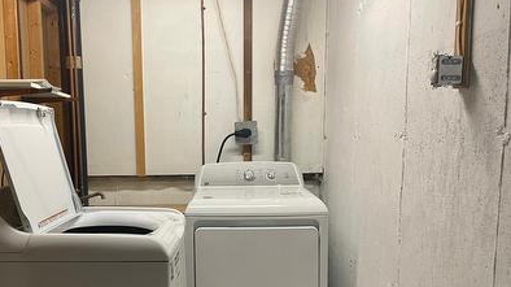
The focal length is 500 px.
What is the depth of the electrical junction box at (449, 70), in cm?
132.1
